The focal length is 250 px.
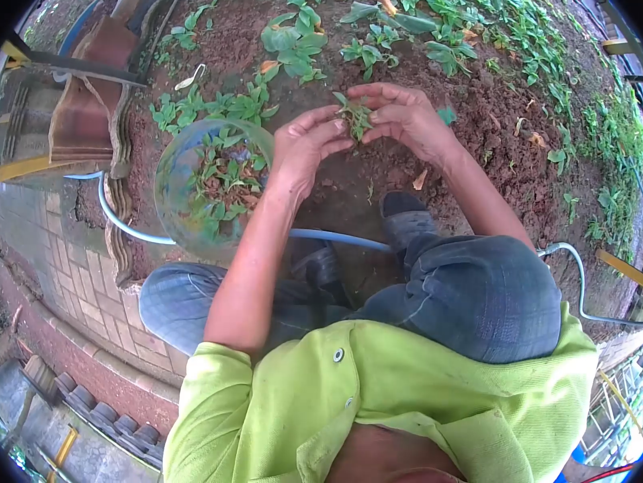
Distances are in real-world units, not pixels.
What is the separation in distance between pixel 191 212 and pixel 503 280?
52.8cm

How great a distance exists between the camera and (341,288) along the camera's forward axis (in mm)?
544

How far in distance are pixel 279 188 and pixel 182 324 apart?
0.215 metres

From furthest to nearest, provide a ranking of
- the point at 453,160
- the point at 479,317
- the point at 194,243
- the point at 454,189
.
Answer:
the point at 194,243
the point at 454,189
the point at 453,160
the point at 479,317

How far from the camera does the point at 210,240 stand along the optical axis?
1.505 feet

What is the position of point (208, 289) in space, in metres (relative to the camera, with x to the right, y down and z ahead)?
(-0.149, 0.062, 0.295)

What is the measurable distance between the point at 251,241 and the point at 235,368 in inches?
5.49

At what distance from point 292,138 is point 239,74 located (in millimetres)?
296

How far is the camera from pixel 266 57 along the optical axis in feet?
1.284

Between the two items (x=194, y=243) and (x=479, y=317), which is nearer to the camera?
(x=479, y=317)

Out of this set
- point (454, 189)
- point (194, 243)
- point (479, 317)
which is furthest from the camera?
point (194, 243)

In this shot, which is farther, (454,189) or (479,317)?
(454,189)

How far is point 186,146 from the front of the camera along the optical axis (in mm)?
401

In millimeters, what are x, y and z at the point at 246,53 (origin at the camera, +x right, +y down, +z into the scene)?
(-161, -404, 396)

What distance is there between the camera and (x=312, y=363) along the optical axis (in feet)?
0.695

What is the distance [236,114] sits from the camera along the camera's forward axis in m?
0.428

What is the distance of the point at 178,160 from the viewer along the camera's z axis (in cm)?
40.5

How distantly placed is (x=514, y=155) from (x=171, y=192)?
73.3 cm

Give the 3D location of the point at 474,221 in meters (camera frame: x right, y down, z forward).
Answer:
(0.202, -0.028, 0.283)

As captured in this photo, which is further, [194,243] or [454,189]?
[194,243]

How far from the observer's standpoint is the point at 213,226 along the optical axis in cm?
47.1

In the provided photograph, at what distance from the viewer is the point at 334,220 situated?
509 mm

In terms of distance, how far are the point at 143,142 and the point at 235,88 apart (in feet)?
0.870
